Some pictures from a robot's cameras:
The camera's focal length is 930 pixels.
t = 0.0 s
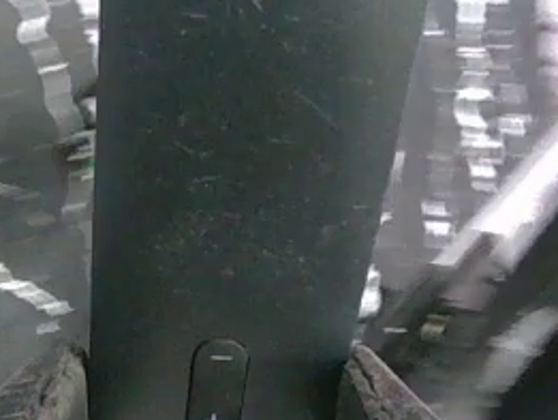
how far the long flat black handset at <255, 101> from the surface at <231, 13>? About 1.1 cm.
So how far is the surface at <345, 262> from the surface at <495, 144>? About 54.9 cm.
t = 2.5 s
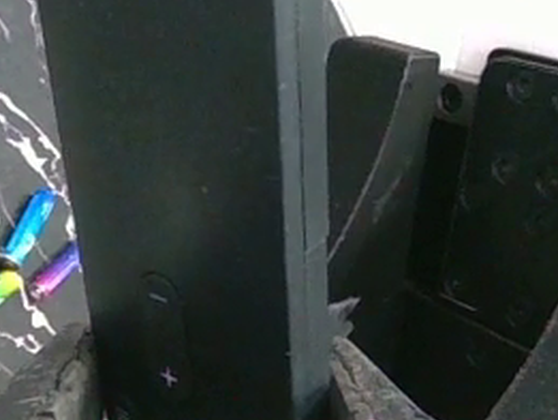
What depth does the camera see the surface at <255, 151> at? About 10.4 cm.
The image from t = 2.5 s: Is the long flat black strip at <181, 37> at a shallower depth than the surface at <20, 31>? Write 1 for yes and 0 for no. 1
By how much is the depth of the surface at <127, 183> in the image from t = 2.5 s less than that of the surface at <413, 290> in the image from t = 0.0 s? 48.2 cm.
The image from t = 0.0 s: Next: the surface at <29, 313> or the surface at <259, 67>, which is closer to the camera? The surface at <259, 67>.
